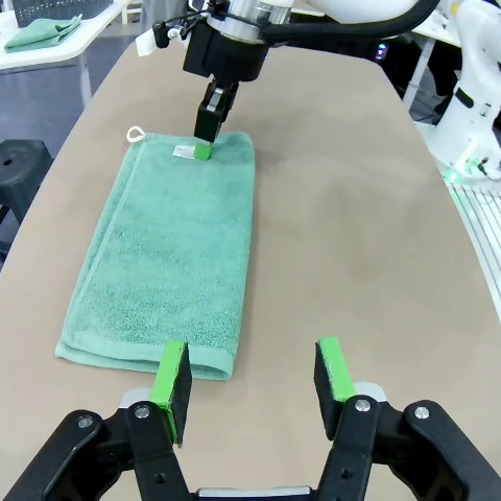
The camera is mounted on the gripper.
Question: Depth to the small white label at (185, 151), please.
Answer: Approximately 20.1 inches

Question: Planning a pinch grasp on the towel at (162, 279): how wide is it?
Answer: Approximately 7.1 inches

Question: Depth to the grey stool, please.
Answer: Approximately 42.8 inches

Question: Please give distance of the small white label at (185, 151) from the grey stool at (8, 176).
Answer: Approximately 37.2 inches

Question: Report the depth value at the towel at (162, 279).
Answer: Approximately 15.2 inches

